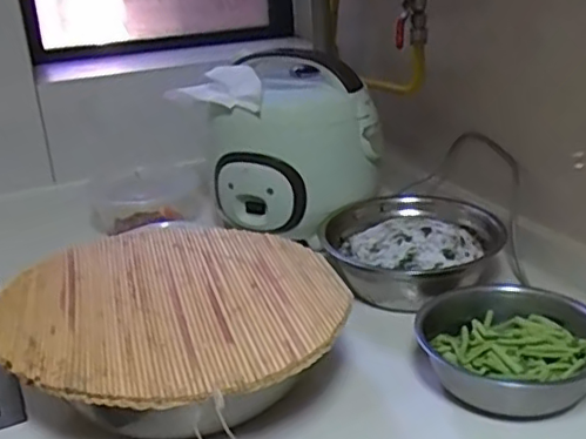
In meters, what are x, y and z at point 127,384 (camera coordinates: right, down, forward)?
(-0.133, 0.132, 0.571)

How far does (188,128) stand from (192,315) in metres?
0.525

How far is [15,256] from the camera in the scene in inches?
45.39

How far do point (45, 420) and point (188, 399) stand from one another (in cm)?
21.8

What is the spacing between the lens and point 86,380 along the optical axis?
57.9 centimetres

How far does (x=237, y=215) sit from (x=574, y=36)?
58.9 centimetres

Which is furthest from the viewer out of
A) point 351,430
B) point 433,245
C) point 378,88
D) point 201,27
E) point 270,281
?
point 201,27

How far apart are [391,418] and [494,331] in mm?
160

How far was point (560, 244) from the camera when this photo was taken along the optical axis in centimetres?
95.1

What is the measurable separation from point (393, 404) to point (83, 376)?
11.35 inches

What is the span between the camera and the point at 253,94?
95.7 centimetres

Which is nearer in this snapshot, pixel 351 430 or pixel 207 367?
pixel 207 367

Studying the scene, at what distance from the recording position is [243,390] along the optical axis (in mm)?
569

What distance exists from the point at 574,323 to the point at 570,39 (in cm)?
53.5

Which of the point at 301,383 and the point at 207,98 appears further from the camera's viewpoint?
the point at 207,98

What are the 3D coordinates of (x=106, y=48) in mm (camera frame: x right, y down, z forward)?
(-342, -313, 1307)

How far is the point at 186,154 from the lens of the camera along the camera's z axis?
1.215 m

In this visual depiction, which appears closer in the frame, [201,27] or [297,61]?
[297,61]

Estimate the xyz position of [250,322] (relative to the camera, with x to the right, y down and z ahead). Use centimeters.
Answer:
(-3.9, 9.6, 66.3)

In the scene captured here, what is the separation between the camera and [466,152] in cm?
107.0

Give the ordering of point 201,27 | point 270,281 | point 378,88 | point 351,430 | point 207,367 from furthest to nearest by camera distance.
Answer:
1. point 201,27
2. point 378,88
3. point 270,281
4. point 351,430
5. point 207,367

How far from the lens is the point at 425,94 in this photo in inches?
40.60

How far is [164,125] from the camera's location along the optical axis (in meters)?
1.123
